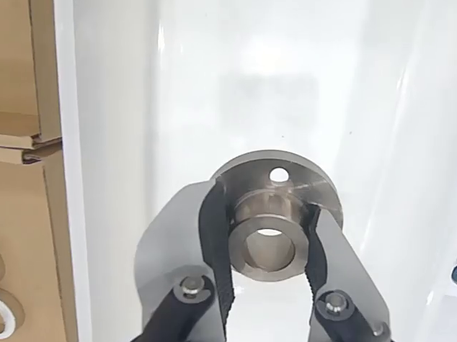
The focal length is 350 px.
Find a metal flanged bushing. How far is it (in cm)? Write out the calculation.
Location: (272, 190)
Edges: (270, 150), (293, 276)
Size in the image = sqrt((293 - 270)^2 + (276 - 150)^2) = 128 px
Physical size: about 4.9 cm
Distance = focal length * physical size / size in the image = 350 * 4.9 / 128 = 13.4 cm
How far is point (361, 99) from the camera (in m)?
0.239
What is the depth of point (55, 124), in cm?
19.8
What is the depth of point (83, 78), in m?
0.236
